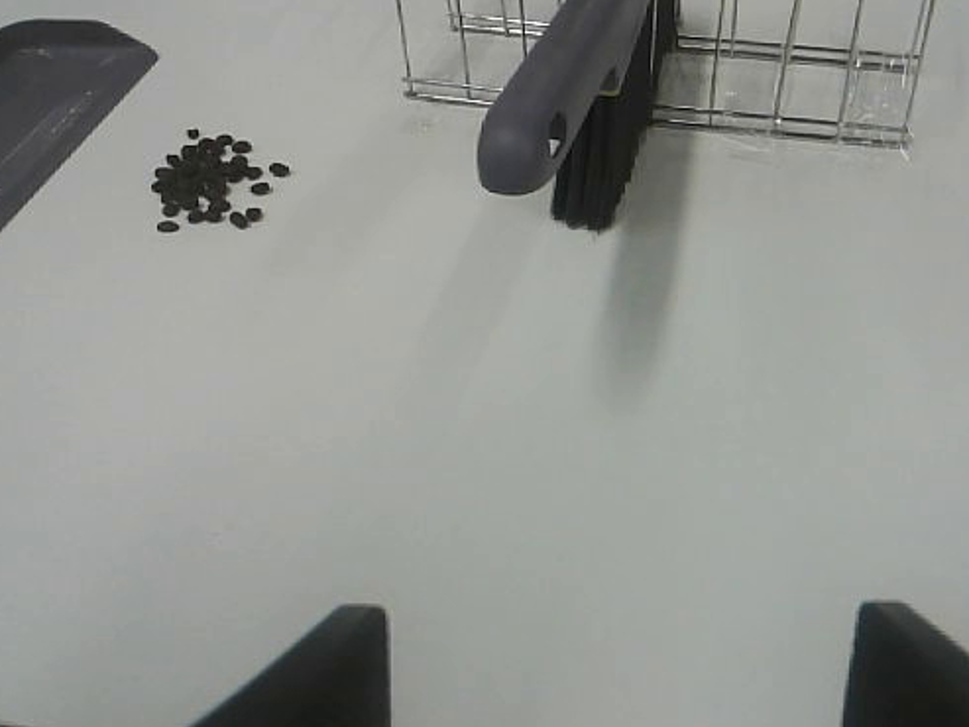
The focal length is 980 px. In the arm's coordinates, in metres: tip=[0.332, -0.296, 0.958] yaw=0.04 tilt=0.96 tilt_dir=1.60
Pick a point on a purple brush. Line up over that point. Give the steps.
Purple brush: pixel (576, 79)
Going straight down, the gripper lands: below the image
Error right in the image ~ -0.007 m
Error up in the image ~ 0.282 m
Image right, in the arm's axes = (cos(yaw), sin(yaw)) = (cos(0.04), sin(0.04)) = (0.999, 0.040)
Image up, in the arm's axes = (-sin(yaw), cos(yaw)) = (-0.040, 0.999)
Move = error right * image right + error up * image up = -0.007 * (0.999, 0.040) + 0.282 * (-0.040, 0.999) = (-0.018, 0.281) m
Target = tip + move = (0.332, -0.296) + (-0.018, 0.281) = (0.314, -0.015) m
Length of the move = sqrt((-0.018)**2 + 0.281**2) = 0.282 m
Lined up to begin with (within 0.02 m)? 0.282 >= 0.02, so no
